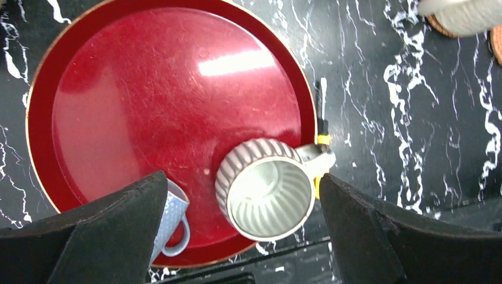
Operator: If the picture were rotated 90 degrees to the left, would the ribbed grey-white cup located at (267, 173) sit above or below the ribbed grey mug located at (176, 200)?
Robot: Above.
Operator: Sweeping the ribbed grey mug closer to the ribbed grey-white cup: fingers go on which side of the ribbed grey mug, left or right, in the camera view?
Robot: Left.
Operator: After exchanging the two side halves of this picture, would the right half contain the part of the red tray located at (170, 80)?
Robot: Yes.
